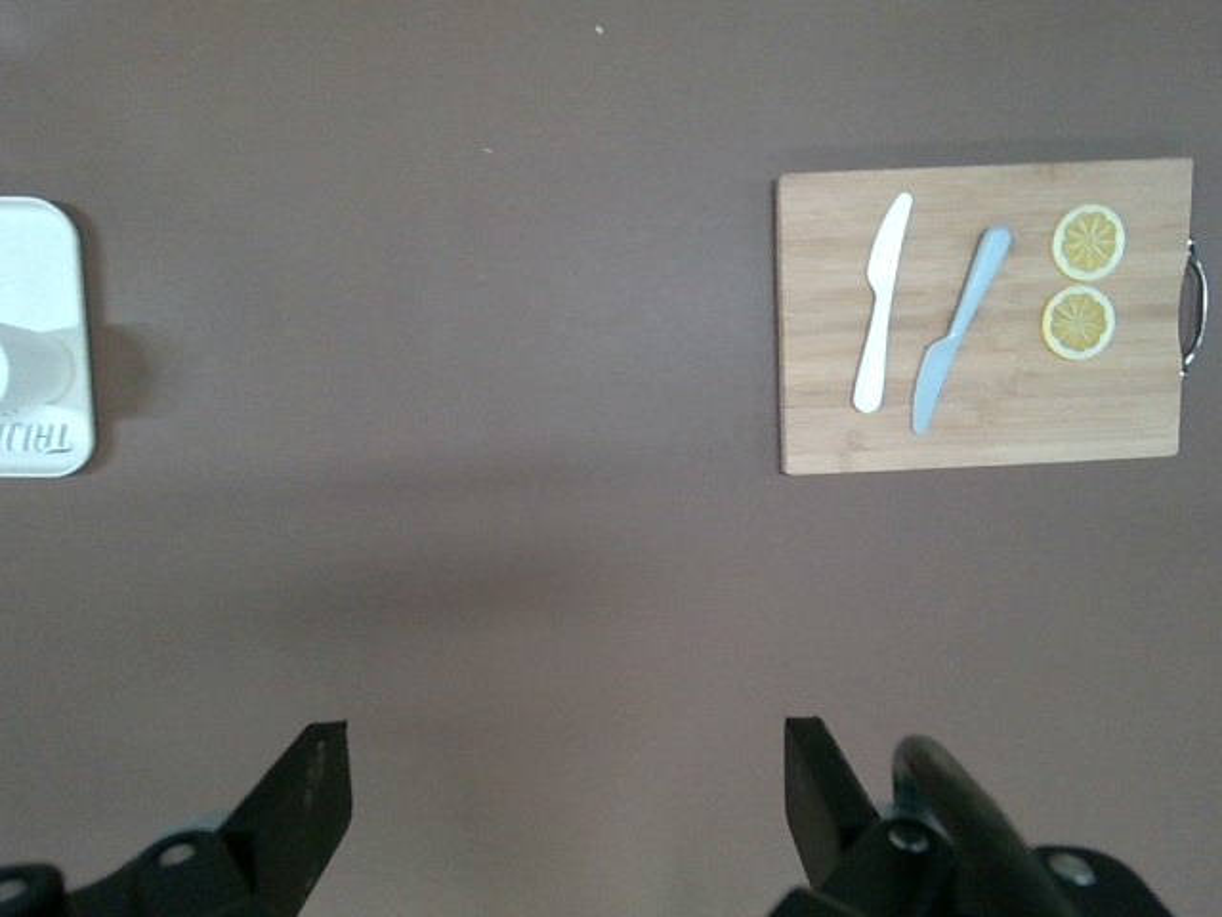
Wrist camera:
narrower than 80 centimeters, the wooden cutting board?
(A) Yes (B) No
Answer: (A) Yes
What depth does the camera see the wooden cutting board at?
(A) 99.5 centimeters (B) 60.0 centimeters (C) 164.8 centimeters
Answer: (B) 60.0 centimeters
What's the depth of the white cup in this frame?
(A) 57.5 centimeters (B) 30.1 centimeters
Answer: (A) 57.5 centimeters
